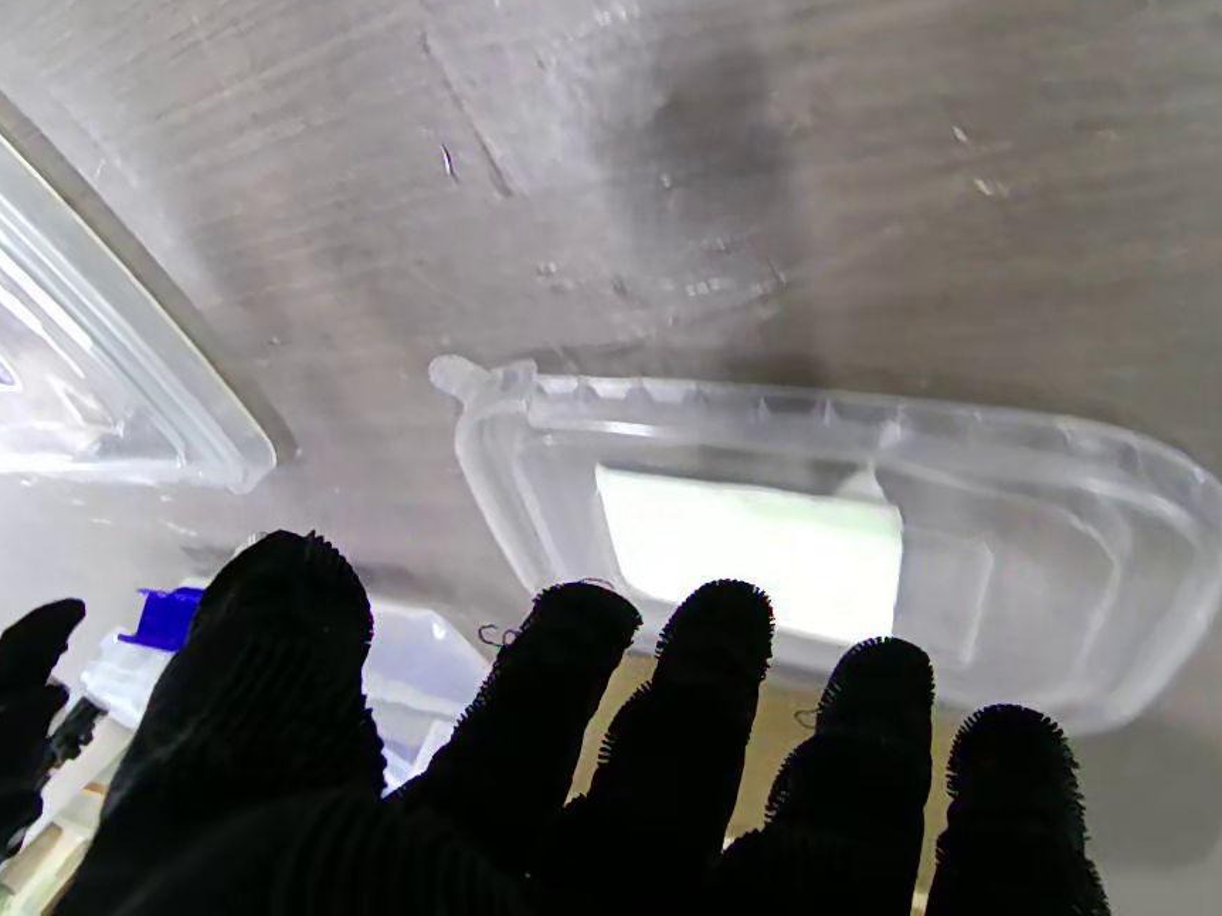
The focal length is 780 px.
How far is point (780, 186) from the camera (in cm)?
12.8
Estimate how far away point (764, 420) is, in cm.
16.9
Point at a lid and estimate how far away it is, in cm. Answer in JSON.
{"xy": [1036, 559], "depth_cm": 16.9}
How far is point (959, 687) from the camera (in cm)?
21.6
